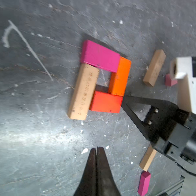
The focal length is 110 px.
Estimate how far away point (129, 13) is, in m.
0.189
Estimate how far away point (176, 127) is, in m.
0.148
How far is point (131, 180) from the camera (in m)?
0.299
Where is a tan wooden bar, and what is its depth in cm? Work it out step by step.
Location: (83, 92)
Endpoints: (73, 90), (93, 95)
Size in the image = √((93 - 73)² + (95 - 90)²) = 21 px
True size ≈ 2.9 cm
Distance = focal length × true size / size in the image = 110 × 2.9 / 21 = 15.2 cm
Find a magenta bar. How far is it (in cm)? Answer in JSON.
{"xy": [99, 56], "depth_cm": 15.8}
